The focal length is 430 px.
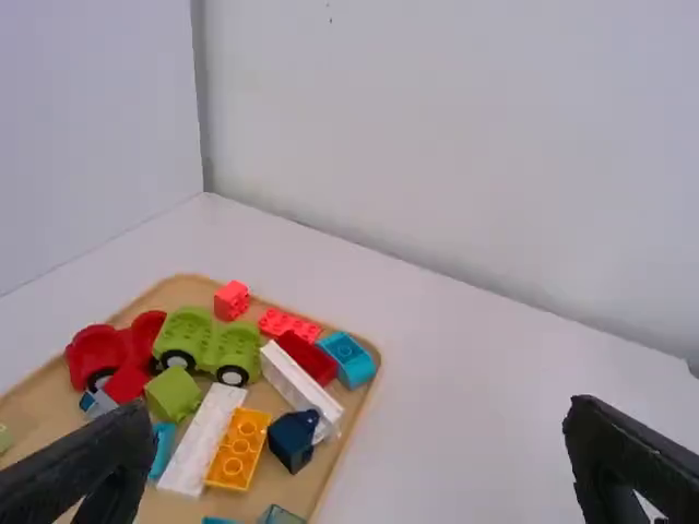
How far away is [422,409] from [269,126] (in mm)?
454

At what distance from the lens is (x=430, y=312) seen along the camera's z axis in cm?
52.7

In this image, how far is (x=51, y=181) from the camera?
458 mm

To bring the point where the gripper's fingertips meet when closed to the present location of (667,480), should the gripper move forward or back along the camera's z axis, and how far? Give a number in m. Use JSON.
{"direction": "back", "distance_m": 0.030}

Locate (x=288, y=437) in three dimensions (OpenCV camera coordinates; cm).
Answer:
(-5.3, 13.1, 32.4)

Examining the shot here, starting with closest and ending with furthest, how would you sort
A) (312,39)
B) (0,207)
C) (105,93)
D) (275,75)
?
(0,207), (105,93), (312,39), (275,75)

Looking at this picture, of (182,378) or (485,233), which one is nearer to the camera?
(182,378)

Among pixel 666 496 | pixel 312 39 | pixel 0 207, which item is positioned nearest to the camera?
pixel 666 496

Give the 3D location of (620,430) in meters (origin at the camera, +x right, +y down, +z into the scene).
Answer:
(0.047, 0.029, 0.075)

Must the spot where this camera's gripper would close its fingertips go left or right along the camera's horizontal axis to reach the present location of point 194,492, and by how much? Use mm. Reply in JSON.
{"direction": "left", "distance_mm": 117}

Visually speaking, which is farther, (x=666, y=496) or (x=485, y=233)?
(x=485, y=233)

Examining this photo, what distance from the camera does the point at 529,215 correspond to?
1.762ft

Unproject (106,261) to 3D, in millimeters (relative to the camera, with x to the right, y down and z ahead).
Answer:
(-310, -6, 520)

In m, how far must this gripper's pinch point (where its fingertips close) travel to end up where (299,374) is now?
0.279

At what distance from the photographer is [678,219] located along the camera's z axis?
0.471 meters

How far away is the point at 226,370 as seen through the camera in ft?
1.249

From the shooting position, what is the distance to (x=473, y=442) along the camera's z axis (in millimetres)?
382

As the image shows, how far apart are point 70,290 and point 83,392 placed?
158 mm

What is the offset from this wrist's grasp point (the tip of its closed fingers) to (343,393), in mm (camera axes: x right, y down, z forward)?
(-15, 86, 309)

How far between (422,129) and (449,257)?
0.182 meters

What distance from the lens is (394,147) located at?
567 millimetres

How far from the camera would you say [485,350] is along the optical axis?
48.4cm

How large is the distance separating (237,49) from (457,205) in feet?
1.227

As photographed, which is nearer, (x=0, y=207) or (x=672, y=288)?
(x=0, y=207)

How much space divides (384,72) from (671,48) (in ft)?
0.968

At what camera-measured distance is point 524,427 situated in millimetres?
404

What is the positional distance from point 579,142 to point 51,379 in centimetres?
58.1
